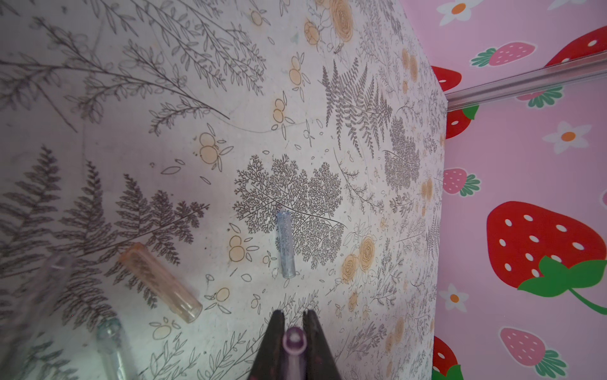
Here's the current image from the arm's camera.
Measured from the camera, the closer of pixel x=219, y=148 and pixel x=299, y=19 is pixel x=219, y=148.
Measured from the camera, the closer of pixel x=455, y=254 and pixel x=289, y=177 is pixel x=289, y=177.
Measured from the camera, the closer of pixel x=276, y=326 and pixel x=167, y=189 is pixel x=276, y=326.
Pixel x=163, y=83 and pixel x=276, y=326 are eleven centimetres apart.
